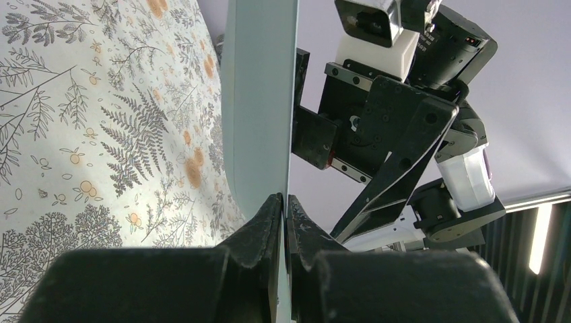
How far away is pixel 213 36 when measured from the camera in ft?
2.30

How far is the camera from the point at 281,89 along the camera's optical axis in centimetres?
14.0

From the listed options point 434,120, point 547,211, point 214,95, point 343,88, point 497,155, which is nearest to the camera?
point 434,120

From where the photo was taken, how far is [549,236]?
2782mm

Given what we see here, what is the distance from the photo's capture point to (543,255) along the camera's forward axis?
113.55 inches

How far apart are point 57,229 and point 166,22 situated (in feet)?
1.26

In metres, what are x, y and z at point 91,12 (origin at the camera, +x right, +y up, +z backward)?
(-0.204, 0.159, -0.298)

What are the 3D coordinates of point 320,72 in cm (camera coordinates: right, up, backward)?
(8.8, 24.1, -75.4)

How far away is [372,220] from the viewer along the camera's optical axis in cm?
22.2

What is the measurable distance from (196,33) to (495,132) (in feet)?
2.67

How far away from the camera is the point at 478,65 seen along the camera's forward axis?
26.3 centimetres

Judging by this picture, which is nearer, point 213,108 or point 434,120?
point 434,120

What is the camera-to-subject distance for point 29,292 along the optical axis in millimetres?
180

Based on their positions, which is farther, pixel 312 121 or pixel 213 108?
pixel 213 108

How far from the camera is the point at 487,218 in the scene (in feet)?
1.52

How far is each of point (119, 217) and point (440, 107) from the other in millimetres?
280

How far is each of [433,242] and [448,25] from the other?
0.42m

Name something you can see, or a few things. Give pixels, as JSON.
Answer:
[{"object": "envelope", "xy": [259, 101]}]
